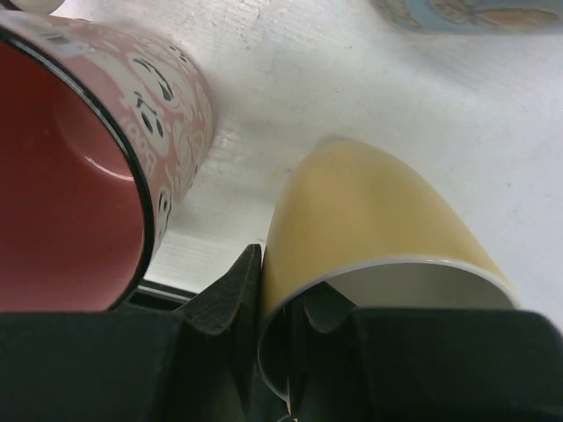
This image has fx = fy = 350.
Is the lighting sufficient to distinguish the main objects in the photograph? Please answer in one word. Yes
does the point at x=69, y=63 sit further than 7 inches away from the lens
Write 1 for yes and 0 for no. 0
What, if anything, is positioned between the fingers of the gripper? The rim of a pale yellow cup is positioned between the fingers of the gripper.
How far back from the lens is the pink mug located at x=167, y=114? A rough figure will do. 4 inches
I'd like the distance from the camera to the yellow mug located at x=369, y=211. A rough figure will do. 4 inches
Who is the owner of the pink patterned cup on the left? The owner of the cup cannot be determined from the photograph.
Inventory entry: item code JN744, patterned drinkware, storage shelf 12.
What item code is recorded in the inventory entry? The recorded item code is JN744.
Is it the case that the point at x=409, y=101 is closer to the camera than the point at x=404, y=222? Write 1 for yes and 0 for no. 0
